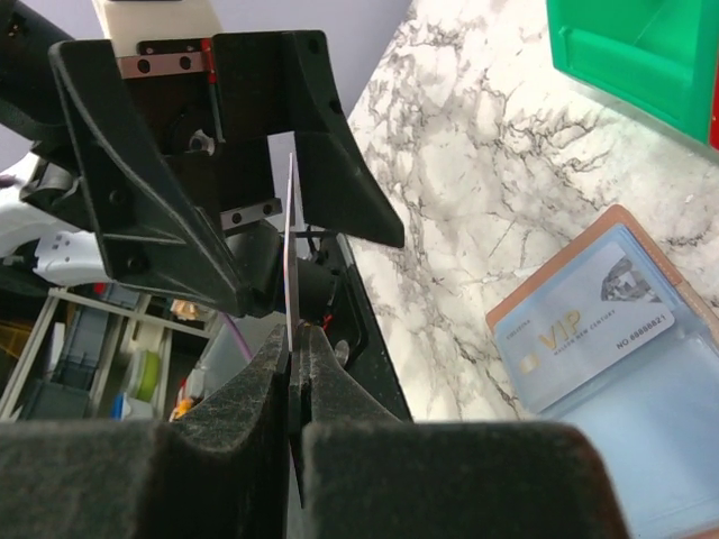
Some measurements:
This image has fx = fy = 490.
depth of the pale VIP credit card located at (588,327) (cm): 25.6
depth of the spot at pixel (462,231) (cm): 38.2
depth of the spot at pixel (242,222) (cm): 25.5
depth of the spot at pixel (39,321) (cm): 230.0
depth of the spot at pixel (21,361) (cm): 211.9
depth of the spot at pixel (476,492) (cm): 3.2
